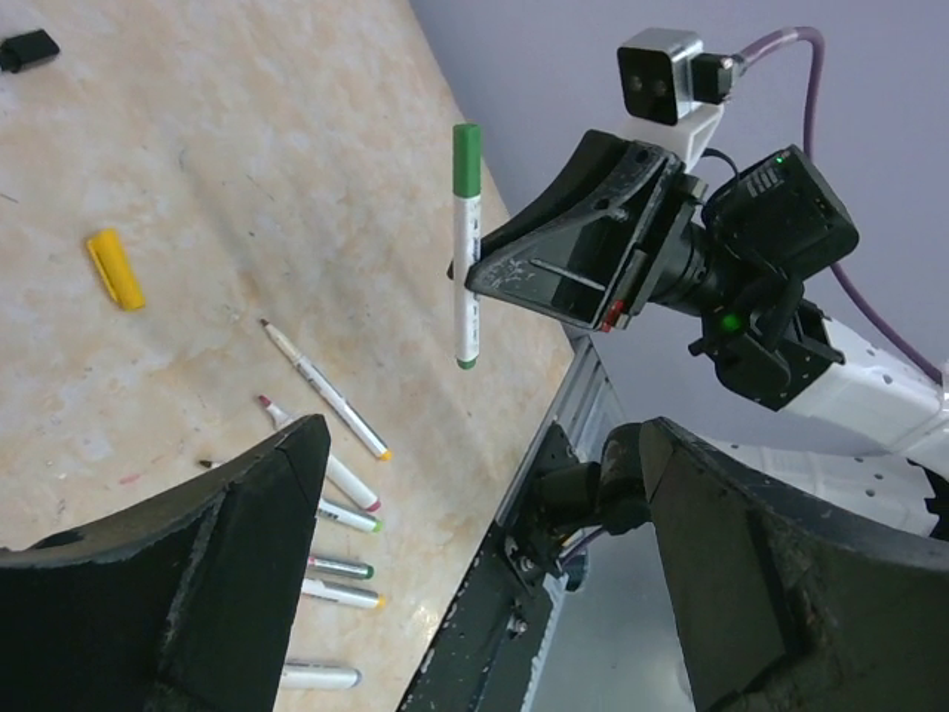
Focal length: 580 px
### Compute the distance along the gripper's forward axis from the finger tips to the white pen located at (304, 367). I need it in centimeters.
That'd be 15.7 centimeters.

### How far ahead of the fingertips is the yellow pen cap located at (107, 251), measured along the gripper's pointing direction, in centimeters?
14.2 centimeters from the fingertips.

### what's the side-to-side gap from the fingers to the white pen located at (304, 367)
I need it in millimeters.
Approximately 119 millimeters left.

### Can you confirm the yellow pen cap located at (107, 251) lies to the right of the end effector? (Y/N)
N

